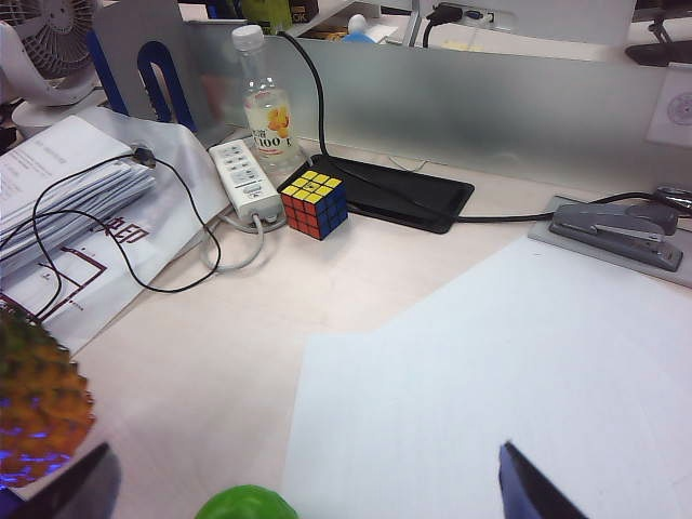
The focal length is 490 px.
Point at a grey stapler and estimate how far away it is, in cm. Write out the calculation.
Position in the image: (630, 231)
Edges: (612, 251), (627, 206)
Size in pixels = sqrt((627 - 612)**2 + (251 - 206)**2) = 47 px
Actual size ~ 5.1 cm
Distance from the camera = focal length * actual size / size in pixels = 490 * 5.1 / 47 = 53.2 cm
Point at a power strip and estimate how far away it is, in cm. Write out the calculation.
Position in the image: (253, 195)
Edges: (227, 191), (265, 174)
Size in pixels = sqrt((265 - 227)**2 + (191 - 174)**2) = 42 px
Actual size ~ 5.7 cm
Distance from the camera = focal length * actual size / size in pixels = 490 * 5.7 / 42 = 66.5 cm
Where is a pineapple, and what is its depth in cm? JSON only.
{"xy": [47, 418], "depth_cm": 34.5}
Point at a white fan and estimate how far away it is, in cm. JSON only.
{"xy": [47, 67], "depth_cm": 81.2}
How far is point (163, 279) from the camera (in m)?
0.603
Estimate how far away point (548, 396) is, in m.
0.432
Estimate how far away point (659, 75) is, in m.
0.509
